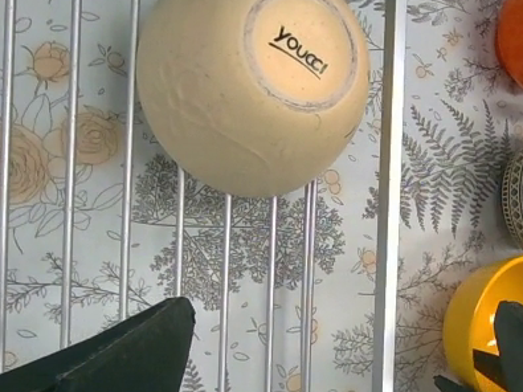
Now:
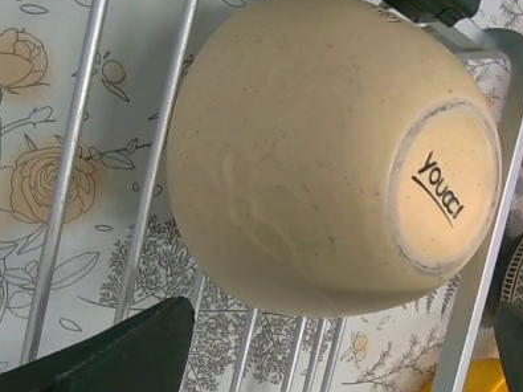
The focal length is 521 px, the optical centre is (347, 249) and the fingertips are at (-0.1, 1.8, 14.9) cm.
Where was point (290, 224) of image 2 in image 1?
[198, 94]
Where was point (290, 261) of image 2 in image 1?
[209, 123]
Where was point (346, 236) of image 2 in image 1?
[230, 89]
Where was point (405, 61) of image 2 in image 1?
out of view
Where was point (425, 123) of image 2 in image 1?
[265, 3]
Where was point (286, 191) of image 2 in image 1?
[190, 72]
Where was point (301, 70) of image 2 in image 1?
out of view
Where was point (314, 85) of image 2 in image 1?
[195, 3]
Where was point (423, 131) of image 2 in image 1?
[264, 9]
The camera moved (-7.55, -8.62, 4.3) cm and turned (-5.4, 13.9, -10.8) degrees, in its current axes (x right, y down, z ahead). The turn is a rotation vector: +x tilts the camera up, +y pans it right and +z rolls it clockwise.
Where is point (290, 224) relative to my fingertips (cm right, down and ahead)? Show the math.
Match in image 1: (198, 94)
Lens distortion: small
With the camera's turn undone = (198, 94) rotated by (5.4, -13.9, 10.8) degrees = (83, -23)
Parallax in y = -23 − 224 = -247 px
Pixels from centre = -23 − 249 = -272 px
Depth = (focal length × move down − pixels from centre × move ahead) ÷ parallax = (521 × (-8.62) − (-272) × 4.3) ÷ (-247) = (-4491.02 − (-1169.6)) ÷ (-247) = -3321.42 ÷ (-247) = 13.4 cm
Right of the camera = (x − centre x) × depth ÷ focal length = (290 − 347) × 13.4 ÷ 521 = -1.5 cm
Down from the camera = (y − centre y) × depth ÷ focal length = (224 − 249) × 13.4 ÷ 521 = -0.6 cm
Offset = (right, down, depth) − fingertips = (-1.5, -0.6, 13.4) − (-0.1, 1.8, 14.9) = (-1.4, -2.4, -1.5) cm
Between the fingers? no
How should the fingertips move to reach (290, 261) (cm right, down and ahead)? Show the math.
Match in image 1: (209, 123)
Lens distortion: small
With the camera's turn undone = (209, 123) rotated by (5.4, -13.9, 10.8) degrees = (91, 14)
Parallax in y = 14 − 261 = -247 px
Pixels from centre = 14 − 249 = -235 px
Depth = (focal length × move down − pixels from centre × move ahead) ÷ parallax = (521 × (-8.62) − (-235) × 4.3) ÷ (-247) = (-4491.02 − (-1010.5)) ÷ (-247) = -3480.52 ÷ (-247) = 14.1 cm
Right of the camera = (x − centre x) × depth ÷ focal length = (290 − 347) × 14.1 ÷ 521 = -1.5 cm
Down from the camera = (y − centre y) × depth ÷ focal length = (261 − 249) × 14.1 ÷ 521 = 0.3 cm
Offset = (right, down, depth) − fingertips = (-1.5, 0.3, 14.1) − (-0.1, 1.8, 14.9) = (-1.4, -1.5, -0.8) cm
Between the fingers? maybe
